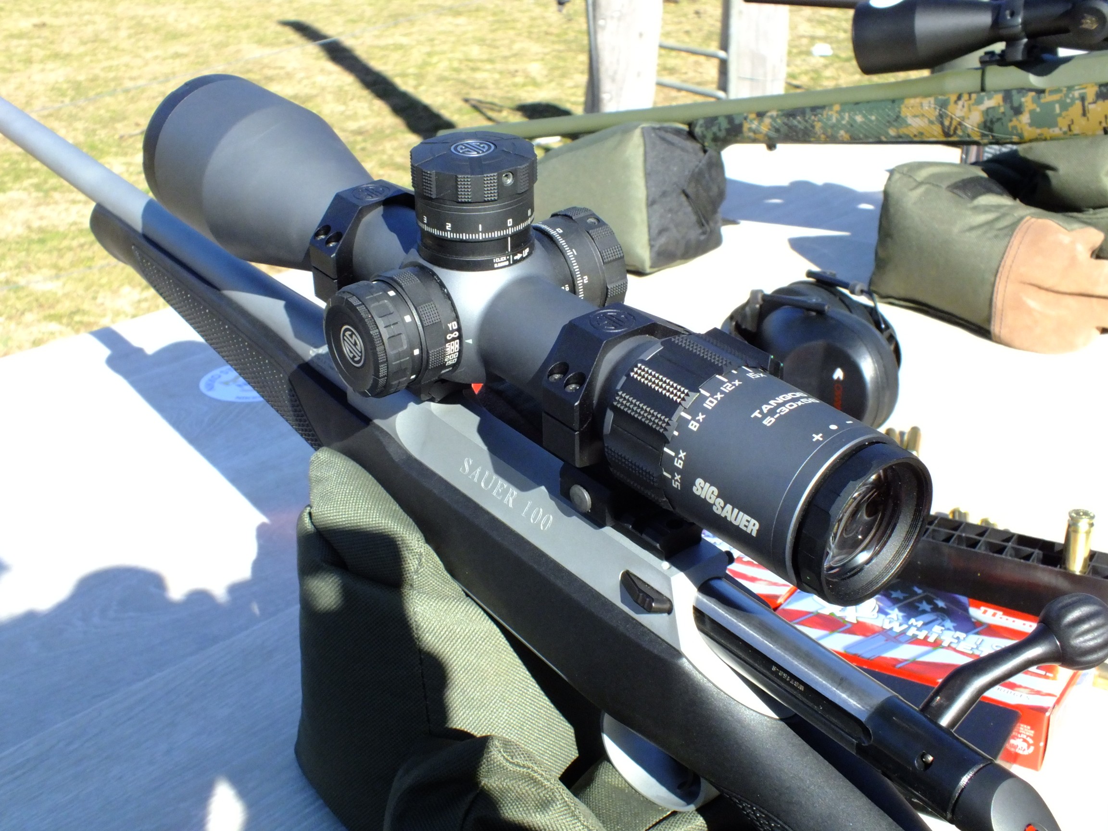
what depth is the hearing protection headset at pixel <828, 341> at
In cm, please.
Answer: 92.3cm
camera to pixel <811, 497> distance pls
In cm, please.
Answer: 53.2cm
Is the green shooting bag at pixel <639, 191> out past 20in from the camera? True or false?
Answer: true
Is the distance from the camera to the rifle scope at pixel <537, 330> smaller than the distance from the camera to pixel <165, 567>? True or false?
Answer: true
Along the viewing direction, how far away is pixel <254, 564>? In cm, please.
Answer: 86.2cm
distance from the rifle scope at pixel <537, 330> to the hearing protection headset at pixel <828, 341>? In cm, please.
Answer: 34.5cm
